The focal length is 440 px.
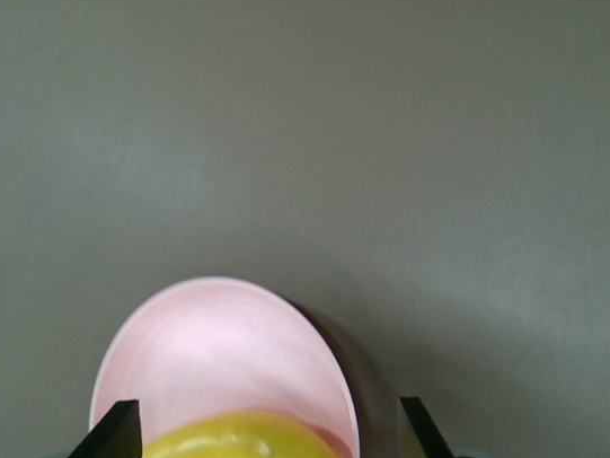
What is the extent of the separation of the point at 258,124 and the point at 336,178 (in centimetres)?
7.8

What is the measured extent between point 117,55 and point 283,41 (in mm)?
168

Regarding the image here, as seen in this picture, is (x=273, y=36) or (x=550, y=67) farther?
(x=273, y=36)

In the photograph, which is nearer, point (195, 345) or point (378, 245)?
point (378, 245)

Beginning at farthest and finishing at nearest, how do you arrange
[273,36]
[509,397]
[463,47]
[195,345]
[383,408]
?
[273,36] > [195,345] > [463,47] > [383,408] > [509,397]

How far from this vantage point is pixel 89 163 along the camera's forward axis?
388 mm

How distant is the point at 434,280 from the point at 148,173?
24.2cm

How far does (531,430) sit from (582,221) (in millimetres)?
117

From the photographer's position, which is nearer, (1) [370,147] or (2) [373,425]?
(2) [373,425]

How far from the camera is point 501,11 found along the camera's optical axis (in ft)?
0.918

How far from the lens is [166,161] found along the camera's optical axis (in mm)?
355

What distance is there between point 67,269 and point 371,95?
0.292 metres

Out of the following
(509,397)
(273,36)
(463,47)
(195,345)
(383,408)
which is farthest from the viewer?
(273,36)

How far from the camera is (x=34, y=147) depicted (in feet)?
1.377

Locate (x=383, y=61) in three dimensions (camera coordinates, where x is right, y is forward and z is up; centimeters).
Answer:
(5.4, 30.3, 11.4)

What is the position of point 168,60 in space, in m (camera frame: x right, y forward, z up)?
(-0.117, 0.376, 0.144)

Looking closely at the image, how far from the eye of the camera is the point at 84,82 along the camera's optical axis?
41.0 cm

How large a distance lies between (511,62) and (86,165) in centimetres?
34.6

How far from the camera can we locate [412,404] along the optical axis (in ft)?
0.454

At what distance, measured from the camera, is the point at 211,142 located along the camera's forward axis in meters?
0.343

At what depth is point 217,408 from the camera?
291mm

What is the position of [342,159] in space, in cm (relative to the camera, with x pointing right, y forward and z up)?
(2.5, 29.9, 4.7)

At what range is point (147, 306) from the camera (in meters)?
0.306
